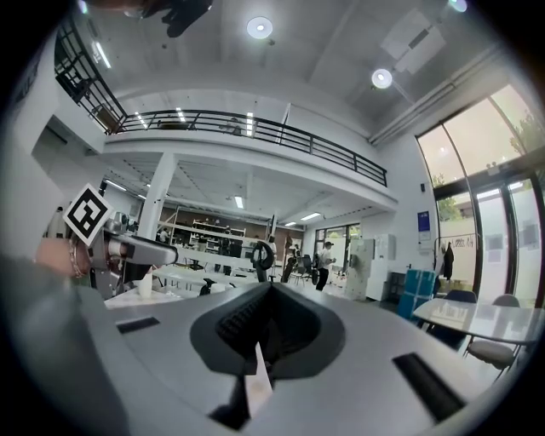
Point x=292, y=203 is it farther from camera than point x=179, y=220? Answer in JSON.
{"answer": false}
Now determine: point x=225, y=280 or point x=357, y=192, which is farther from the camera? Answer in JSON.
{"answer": "point x=357, y=192"}
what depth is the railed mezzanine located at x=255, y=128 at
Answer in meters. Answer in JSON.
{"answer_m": 2.38}
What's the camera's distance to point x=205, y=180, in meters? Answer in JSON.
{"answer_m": 3.39}
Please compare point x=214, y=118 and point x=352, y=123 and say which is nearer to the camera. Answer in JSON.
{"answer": "point x=214, y=118"}
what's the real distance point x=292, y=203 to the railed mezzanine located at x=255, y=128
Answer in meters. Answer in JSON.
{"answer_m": 2.70}
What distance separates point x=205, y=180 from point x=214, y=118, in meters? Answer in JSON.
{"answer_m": 1.71}
